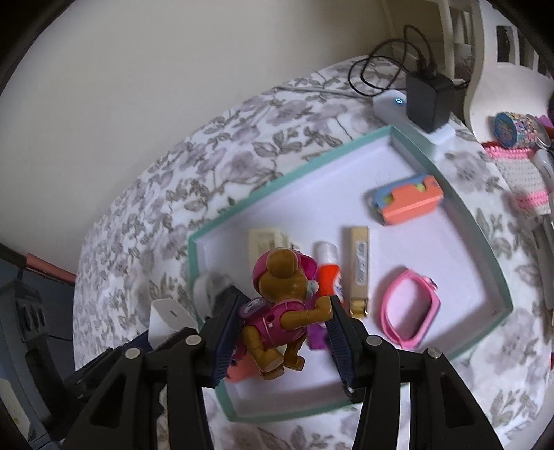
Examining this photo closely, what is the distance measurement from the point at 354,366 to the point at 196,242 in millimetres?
253

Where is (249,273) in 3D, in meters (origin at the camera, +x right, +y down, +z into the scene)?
(-0.036, 0.033, 0.239)

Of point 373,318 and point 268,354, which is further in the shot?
point 373,318

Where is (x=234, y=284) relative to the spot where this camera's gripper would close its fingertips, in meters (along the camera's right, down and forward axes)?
(-0.055, 0.010, 0.114)

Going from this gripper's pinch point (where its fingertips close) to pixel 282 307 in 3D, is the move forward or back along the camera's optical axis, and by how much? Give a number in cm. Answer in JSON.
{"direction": "back", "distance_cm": 2.3}

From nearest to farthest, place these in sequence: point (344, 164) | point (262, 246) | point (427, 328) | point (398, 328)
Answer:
point (427, 328) < point (398, 328) < point (262, 246) < point (344, 164)

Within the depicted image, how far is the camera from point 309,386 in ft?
0.562

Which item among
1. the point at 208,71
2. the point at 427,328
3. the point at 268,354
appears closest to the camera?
the point at 268,354

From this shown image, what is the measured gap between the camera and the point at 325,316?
9.8 cm

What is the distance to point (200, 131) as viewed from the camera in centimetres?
42.2

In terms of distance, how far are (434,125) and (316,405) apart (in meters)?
0.311

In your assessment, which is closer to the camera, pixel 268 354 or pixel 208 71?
pixel 268 354

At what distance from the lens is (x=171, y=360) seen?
63 mm

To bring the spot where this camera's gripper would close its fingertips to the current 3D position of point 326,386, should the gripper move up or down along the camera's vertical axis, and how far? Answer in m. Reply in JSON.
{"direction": "down", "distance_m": 0.097}

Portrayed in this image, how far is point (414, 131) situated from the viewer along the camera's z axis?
0.607 ft

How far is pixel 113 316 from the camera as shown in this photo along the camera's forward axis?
0.356 metres

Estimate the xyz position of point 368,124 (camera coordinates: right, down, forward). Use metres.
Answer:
(0.119, -0.163, 0.241)

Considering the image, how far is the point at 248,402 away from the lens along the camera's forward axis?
0.616ft

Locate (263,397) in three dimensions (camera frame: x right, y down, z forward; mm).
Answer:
(-19, 163, 184)

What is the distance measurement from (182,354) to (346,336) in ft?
0.222

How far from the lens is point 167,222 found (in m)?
0.342

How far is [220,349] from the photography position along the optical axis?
7.6cm

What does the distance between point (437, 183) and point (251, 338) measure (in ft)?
0.676

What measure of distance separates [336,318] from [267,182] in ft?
0.721

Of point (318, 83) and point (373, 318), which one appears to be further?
point (318, 83)

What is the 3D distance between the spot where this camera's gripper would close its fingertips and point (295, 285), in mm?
22

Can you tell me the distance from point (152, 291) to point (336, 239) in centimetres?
30.7
